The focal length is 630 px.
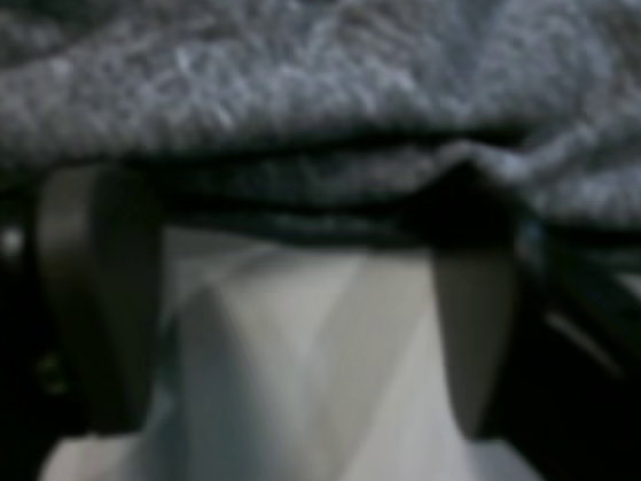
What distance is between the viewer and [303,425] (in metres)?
0.110

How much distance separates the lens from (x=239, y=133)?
0.095 metres

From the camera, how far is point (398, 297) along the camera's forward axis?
0.364 feet

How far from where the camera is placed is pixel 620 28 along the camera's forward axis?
112 millimetres

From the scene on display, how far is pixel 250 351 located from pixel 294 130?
0.040 meters

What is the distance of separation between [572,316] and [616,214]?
0.038 metres

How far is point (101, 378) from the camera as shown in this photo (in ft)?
0.260

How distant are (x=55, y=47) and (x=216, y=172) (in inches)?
1.33

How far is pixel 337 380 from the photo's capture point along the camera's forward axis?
0.111 meters

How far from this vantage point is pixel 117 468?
0.108 m

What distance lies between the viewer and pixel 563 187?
0.104 meters

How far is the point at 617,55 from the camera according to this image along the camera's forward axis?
0.359 feet

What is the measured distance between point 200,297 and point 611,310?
0.217ft

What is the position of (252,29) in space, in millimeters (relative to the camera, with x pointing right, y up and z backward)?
(-11, 34, -102)

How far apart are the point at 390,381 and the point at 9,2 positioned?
9.0cm

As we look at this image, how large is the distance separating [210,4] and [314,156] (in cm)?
3.1

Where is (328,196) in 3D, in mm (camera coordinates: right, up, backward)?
(1, 7, -101)

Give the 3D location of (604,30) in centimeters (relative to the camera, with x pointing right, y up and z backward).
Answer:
(4.9, 3.6, -11.1)
